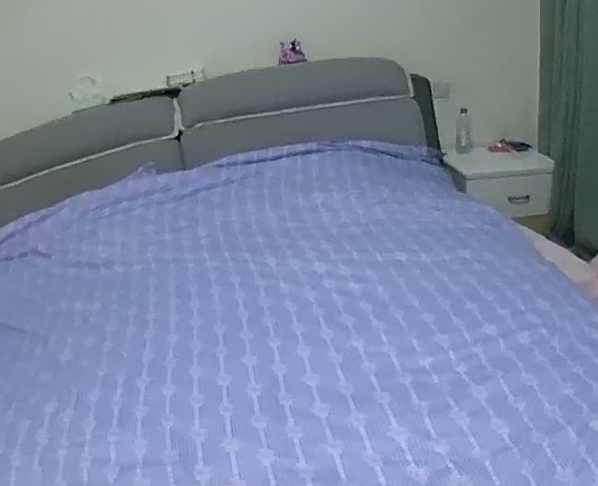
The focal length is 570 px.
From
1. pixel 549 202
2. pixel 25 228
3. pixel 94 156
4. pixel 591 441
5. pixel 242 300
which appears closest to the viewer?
pixel 591 441

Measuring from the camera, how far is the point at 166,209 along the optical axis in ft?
5.66

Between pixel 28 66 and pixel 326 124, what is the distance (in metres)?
1.24

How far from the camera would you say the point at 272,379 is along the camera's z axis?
3.150ft

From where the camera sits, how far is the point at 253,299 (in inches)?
48.28

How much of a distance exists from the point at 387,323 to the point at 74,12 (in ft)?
5.99

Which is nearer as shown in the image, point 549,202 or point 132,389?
point 132,389

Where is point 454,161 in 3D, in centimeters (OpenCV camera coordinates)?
(63.4, -36.3, 234.2)

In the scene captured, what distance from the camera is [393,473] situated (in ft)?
2.40

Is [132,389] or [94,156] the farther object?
[94,156]

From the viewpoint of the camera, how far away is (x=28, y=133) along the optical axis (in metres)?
2.02

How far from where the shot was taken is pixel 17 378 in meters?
1.10

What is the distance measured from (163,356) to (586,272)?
1.49 metres

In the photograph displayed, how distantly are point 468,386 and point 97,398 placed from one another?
66.9 cm

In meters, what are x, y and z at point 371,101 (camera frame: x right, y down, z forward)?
(0.250, -0.538, 2.089)

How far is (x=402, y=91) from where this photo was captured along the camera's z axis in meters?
2.12

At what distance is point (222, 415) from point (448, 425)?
364 mm

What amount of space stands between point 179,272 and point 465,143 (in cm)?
151.9

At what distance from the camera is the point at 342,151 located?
6.409 ft

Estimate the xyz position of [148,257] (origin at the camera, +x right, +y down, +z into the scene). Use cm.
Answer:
(-40.5, 2.3, 150.9)

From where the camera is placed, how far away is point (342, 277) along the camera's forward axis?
127.8 centimetres

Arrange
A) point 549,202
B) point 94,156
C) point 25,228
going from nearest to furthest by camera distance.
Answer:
point 25,228, point 94,156, point 549,202

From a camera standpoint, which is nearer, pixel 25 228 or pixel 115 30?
pixel 25 228
